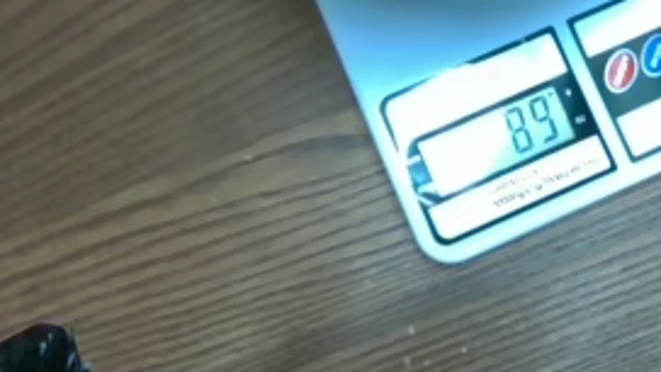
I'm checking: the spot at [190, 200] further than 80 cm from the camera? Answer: no
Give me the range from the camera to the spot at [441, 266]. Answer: Estimated at 28.7 cm.
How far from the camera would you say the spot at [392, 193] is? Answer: About 29.4 cm from the camera.
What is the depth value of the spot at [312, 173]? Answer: Roughly 30.1 cm from the viewpoint.
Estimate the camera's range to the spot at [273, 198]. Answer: Estimated at 30.2 cm.
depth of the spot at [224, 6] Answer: 31.6 cm.
